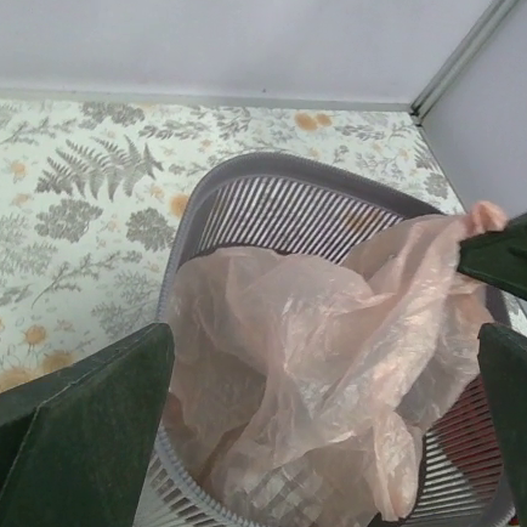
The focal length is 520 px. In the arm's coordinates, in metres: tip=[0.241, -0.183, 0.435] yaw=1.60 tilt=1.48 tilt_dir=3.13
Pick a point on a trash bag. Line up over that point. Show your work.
Trash bag: pixel (324, 366)
Spot straight below the gripper: (118, 522)
Error right in the image ≈ 0.046 m
Error up in the image ≈ 0.036 m
Image right, in the arm's axes = (cos(yaw), sin(yaw)) = (cos(1.60), sin(1.60)) = (-0.029, 1.000)
Image up, in the arm's axes = (-sin(yaw), cos(yaw)) = (-1.000, -0.029)
Move = error right × image right + error up × image up = 0.046 × (-0.029, 1.000) + 0.036 × (-1.000, -0.029) = (-0.037, 0.045) m
Target = tip + move = (0.241, -0.183) + (-0.037, 0.045) = (0.204, -0.138) m
Length of the move = √((-0.037)² + 0.045²) = 0.058 m
Lined up to begin with (within 0.02 m)? 0.058 ≥ 0.02, so no
